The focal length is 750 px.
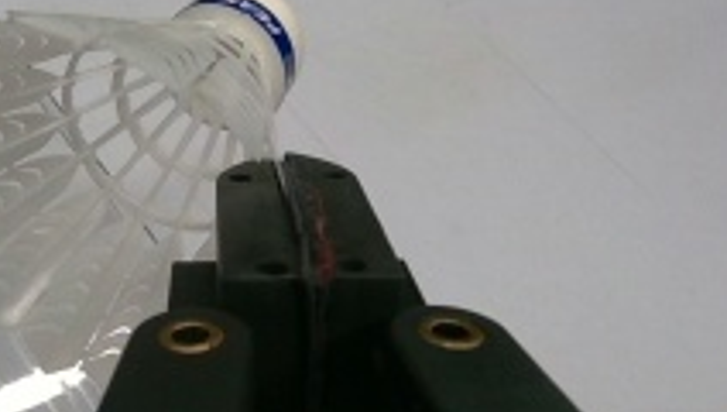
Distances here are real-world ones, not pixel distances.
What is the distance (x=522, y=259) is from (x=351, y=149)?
0.262 feet

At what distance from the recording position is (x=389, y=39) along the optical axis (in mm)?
360

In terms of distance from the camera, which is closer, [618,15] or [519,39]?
[519,39]

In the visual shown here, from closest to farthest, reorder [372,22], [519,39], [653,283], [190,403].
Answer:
[190,403]
[653,283]
[372,22]
[519,39]

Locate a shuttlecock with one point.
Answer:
(166, 77)

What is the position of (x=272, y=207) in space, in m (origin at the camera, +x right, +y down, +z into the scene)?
(-0.013, 0.000, 0.107)

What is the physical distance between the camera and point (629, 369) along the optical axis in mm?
287

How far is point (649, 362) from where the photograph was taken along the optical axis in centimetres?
29.2

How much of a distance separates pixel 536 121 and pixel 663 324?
4.15 inches

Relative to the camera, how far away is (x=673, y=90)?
0.407 m

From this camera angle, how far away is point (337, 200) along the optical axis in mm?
111

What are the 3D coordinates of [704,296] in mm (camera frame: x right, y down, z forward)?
(135, 38, 323)

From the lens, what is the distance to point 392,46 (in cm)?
35.9

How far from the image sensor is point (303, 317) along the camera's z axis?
3.46 inches

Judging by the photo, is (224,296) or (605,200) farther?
(605,200)

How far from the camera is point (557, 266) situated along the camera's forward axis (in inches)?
12.08

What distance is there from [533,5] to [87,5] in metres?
0.230

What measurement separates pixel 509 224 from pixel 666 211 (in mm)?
82
